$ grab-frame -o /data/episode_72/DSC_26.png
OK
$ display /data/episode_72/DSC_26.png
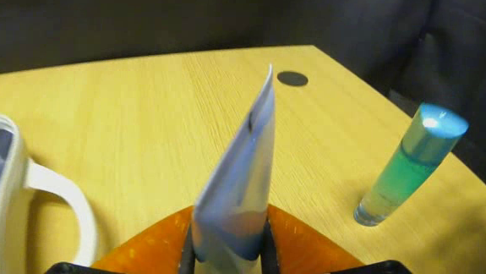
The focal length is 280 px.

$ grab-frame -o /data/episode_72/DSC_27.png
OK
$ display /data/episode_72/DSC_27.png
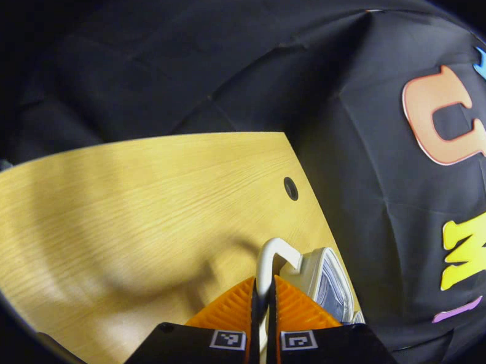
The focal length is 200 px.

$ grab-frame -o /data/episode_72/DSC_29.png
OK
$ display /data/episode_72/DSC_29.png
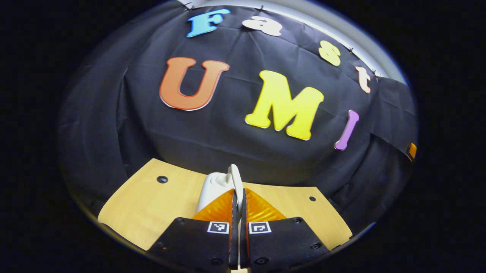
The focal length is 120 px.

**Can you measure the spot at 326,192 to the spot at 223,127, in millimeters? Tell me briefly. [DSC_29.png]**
Approximately 963 millimetres.

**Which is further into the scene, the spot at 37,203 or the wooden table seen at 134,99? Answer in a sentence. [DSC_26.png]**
The wooden table seen at 134,99 is the farther one.

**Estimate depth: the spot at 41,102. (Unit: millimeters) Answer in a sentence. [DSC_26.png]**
I'd estimate 314 millimetres.

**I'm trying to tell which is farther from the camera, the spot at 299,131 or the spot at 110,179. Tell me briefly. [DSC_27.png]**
Farther: the spot at 299,131

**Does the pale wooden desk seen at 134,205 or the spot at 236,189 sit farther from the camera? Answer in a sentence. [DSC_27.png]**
The more distant is the spot at 236,189.

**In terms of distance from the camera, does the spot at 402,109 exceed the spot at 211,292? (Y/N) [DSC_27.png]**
Y

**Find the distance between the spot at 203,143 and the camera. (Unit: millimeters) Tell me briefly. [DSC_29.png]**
536 millimetres, roughly.

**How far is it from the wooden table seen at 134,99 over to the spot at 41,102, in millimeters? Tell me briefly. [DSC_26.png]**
Straight line: 154 millimetres.

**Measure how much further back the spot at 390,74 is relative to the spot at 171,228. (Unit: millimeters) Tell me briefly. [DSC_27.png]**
Something like 155 millimetres.

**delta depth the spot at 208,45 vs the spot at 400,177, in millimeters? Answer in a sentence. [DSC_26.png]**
That's about 288 millimetres.

